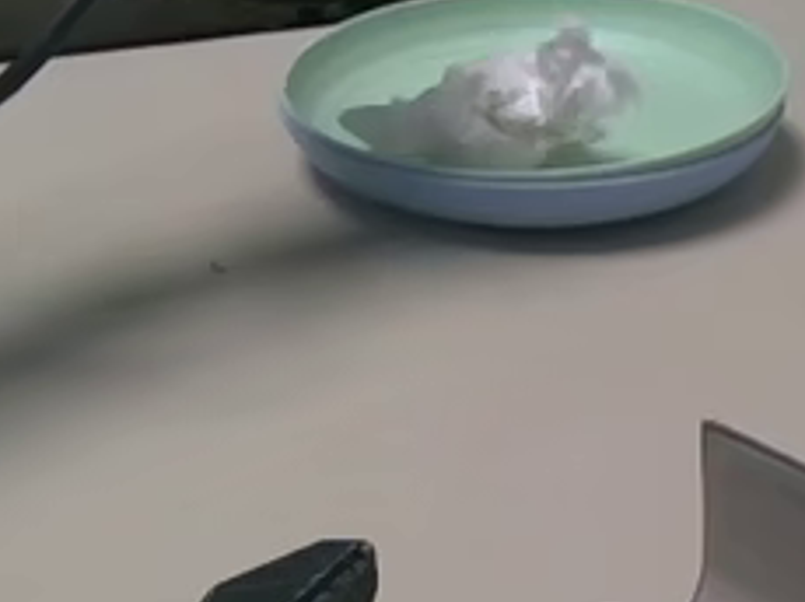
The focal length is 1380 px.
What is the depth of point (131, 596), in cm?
30.2
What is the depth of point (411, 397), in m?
0.375
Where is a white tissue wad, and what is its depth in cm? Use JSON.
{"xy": [547, 103], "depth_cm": 46.5}
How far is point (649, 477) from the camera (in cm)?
34.7
